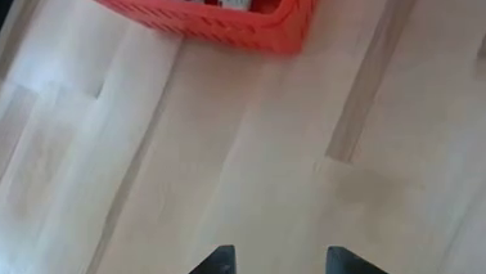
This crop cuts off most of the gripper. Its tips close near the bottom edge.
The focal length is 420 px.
Determine the axial distance between the fingertips and the red basket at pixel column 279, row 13. 2.3 inches
Determine whether the gripper is lined up with the red basket to a tolerance of 1 inch. no
